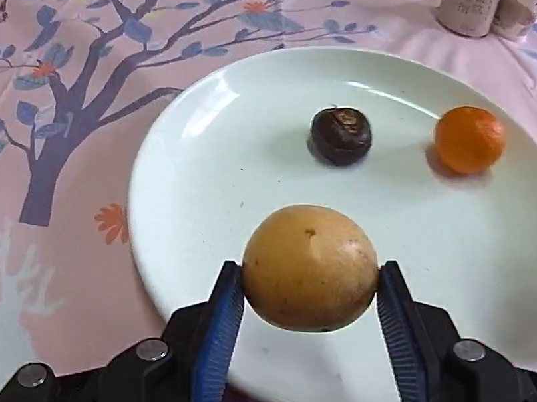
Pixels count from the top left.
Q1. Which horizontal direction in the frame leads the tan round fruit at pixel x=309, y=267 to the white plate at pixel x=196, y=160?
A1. left

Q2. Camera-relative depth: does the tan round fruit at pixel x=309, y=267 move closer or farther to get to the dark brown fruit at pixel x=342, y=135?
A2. farther

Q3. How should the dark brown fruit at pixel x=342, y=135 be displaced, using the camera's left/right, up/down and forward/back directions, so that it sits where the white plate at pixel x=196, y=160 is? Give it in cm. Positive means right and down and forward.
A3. [-8.6, +1.5, -1.3]

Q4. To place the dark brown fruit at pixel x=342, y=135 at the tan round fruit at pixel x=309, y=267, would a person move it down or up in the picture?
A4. down

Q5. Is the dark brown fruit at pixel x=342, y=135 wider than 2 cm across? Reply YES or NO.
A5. YES

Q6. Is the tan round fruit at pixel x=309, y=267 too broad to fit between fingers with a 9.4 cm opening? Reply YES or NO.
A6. NO

